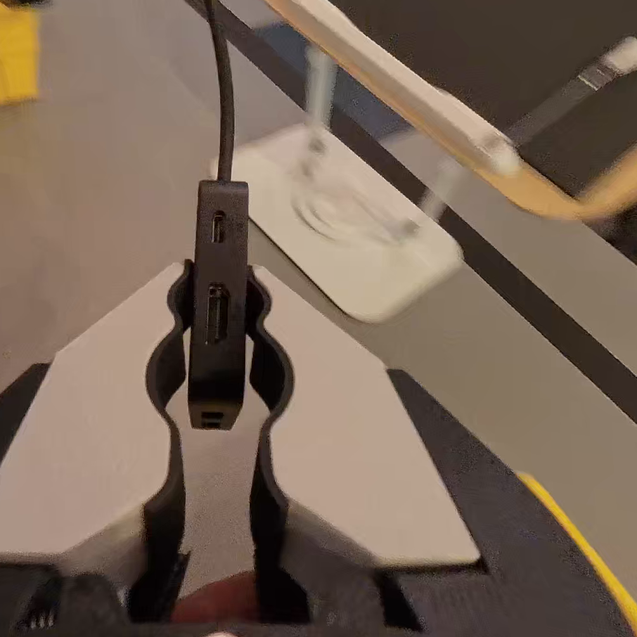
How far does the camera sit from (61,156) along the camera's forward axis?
1.465 ft

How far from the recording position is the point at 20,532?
59 millimetres

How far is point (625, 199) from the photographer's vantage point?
0.342 metres

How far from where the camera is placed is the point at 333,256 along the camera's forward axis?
0.489 metres

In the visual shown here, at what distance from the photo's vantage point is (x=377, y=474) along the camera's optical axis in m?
0.077

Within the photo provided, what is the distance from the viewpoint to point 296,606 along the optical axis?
30.6 centimetres

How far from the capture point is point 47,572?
0.185ft

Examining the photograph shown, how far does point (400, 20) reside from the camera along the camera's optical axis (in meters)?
0.368

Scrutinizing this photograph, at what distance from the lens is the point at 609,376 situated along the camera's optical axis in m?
0.525

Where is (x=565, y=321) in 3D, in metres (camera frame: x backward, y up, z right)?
(-0.548, -0.004, 0.223)
